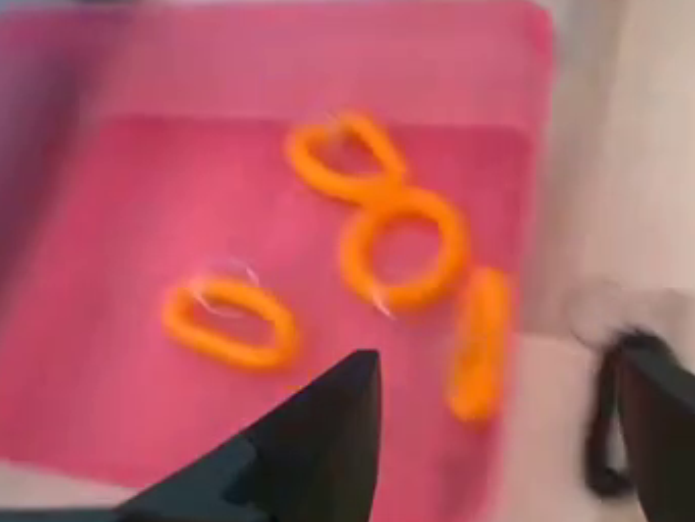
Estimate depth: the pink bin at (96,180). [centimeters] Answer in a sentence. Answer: The range from the camera to the pink bin at (96,180) is 32.0 cm.
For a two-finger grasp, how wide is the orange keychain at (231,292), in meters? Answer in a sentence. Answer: To fit around the orange keychain at (231,292), the fingers should spread 0.033 m.
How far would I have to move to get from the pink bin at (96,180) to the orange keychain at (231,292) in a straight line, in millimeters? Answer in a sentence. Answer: A string stretched from the pink bin at (96,180) to the orange keychain at (231,292) would measure 110 mm.
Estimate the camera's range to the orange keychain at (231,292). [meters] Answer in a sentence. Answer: The depth of the orange keychain at (231,292) is 0.271 m.
